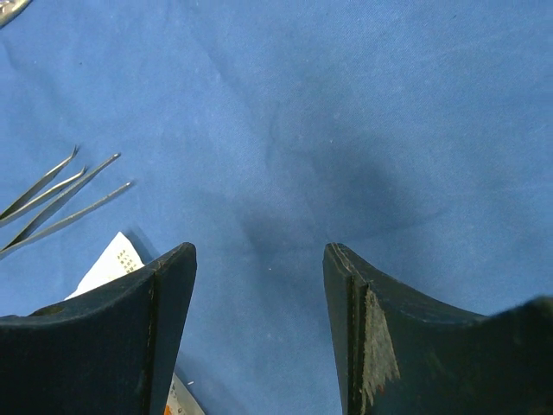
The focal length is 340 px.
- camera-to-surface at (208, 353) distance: 20.3 cm
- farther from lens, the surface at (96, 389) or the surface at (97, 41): the surface at (97, 41)
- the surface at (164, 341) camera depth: 10.4 cm
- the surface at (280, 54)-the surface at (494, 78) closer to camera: the surface at (494, 78)
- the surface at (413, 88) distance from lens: 16.1 cm
